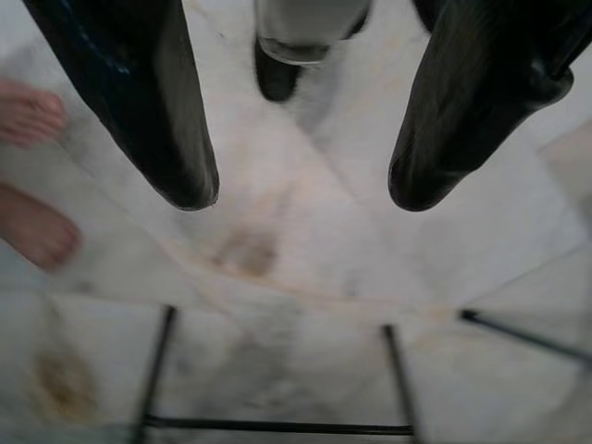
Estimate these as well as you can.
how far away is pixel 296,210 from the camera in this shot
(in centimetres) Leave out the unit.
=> 64.4
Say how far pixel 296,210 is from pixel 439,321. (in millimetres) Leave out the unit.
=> 379
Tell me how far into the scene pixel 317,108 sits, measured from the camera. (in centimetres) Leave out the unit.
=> 60.9
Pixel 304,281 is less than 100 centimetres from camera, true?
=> yes
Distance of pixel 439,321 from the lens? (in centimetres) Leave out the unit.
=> 74.5
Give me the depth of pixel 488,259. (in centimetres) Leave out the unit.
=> 72.7
